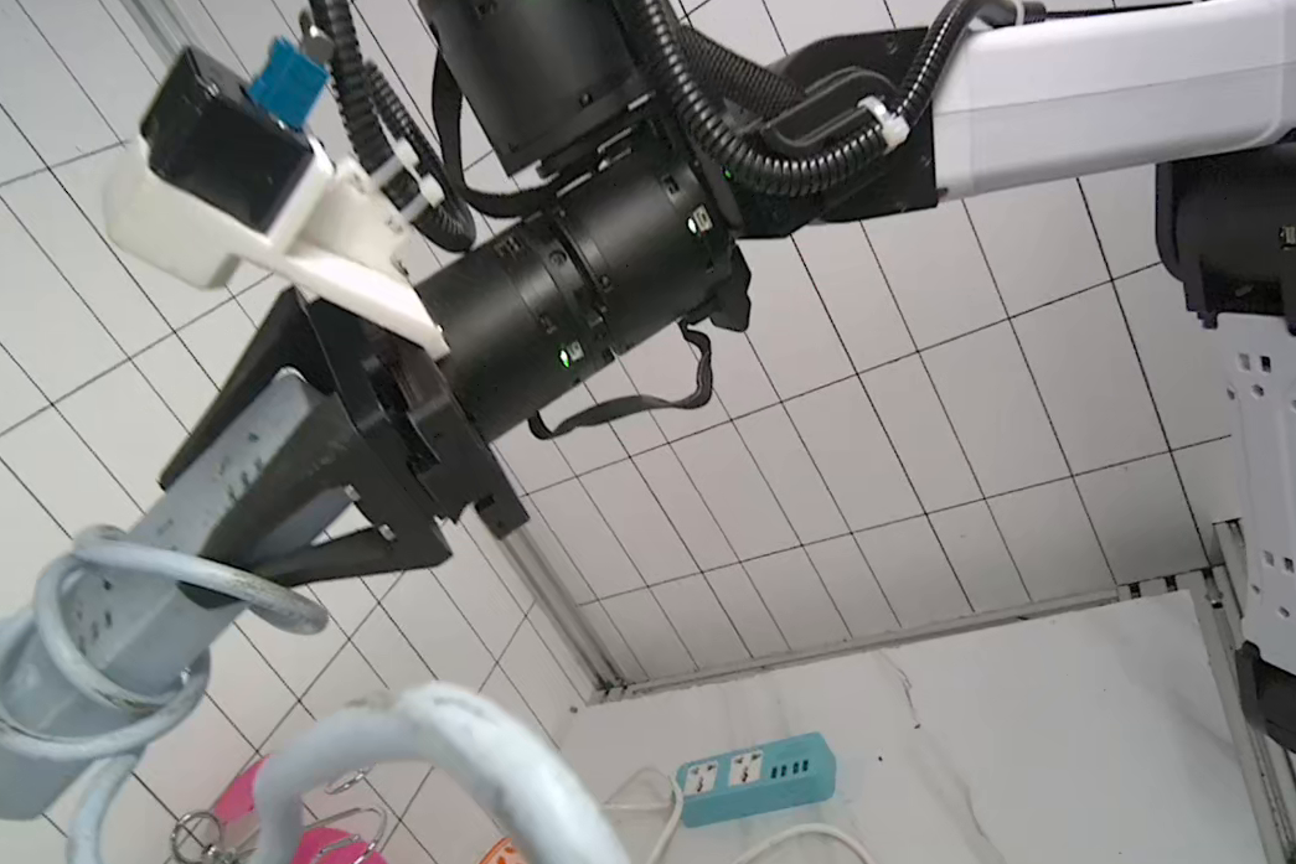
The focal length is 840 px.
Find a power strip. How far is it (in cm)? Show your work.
Position in the image: (785, 774)
Endpoints: (684, 794), (835, 763)
Size in pixels = sqrt((835 - 684)^2 + (794 - 763)^2) = 154 px
Real size: about 14.0 cm
Distance = focal length * real size / size in pixels = 840 * 14.0 / 154 = 76.4 cm
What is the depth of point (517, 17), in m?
0.253
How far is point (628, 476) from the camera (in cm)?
91.9
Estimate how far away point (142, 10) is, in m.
0.779
